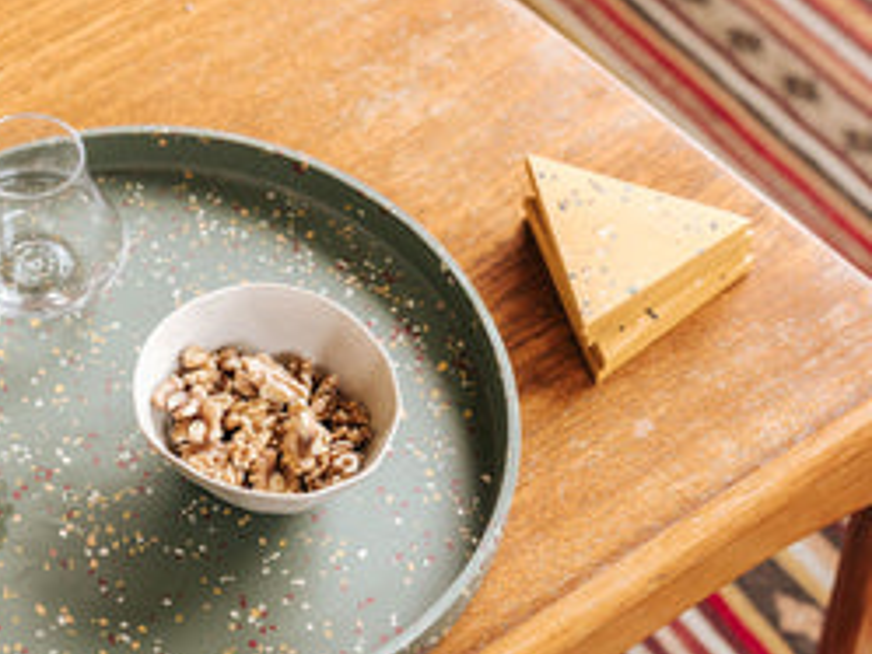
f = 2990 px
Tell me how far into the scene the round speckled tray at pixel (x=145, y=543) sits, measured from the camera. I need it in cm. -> The round speckled tray at pixel (x=145, y=543) sits 146.4cm from the camera.
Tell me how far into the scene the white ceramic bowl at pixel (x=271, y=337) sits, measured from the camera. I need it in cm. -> The white ceramic bowl at pixel (x=271, y=337) sits 151.9cm from the camera.
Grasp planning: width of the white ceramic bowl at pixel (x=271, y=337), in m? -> Edge to edge, the white ceramic bowl at pixel (x=271, y=337) spans 0.131m.
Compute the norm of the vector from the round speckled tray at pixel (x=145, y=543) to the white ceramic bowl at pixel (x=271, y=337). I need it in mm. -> The round speckled tray at pixel (x=145, y=543) and the white ceramic bowl at pixel (x=271, y=337) are 125mm apart.
